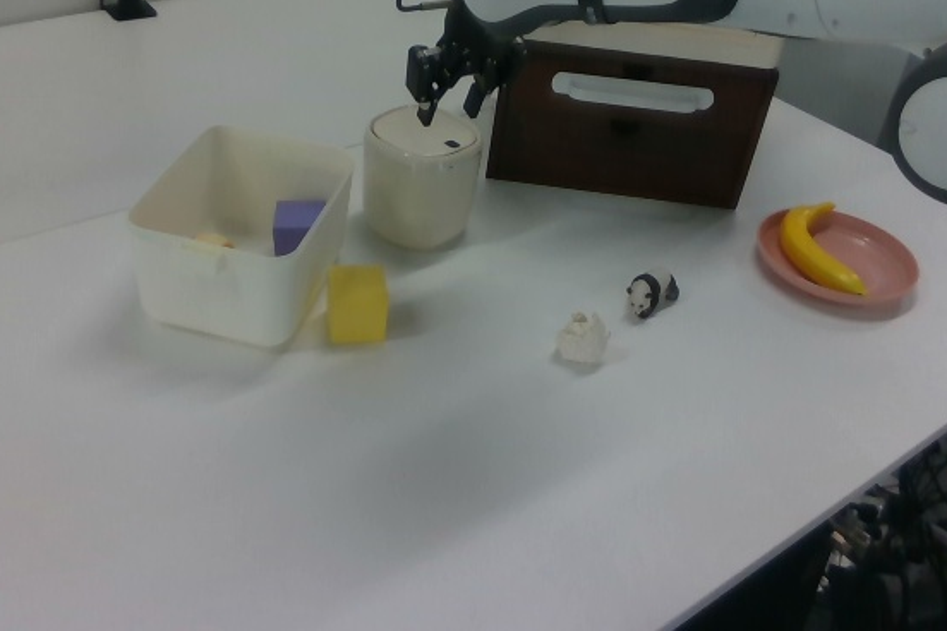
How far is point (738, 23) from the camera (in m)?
0.75
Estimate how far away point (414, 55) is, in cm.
106.6
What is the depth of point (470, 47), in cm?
104.6
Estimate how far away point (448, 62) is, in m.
1.08
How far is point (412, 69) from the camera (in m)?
1.08
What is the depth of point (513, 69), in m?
1.13
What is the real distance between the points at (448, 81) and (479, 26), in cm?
8.2
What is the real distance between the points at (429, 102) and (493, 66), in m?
0.08
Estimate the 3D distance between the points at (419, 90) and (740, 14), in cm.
41.6
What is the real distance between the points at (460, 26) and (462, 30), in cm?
0.4
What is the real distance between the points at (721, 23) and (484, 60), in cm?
37.0
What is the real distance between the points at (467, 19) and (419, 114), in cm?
14.1
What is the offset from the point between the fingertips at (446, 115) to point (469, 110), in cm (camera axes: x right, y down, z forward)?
2.5, -0.7, 1.0
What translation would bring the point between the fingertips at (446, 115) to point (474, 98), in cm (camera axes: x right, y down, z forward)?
3.0, -1.9, -0.4
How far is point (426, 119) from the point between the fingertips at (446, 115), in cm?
3.6
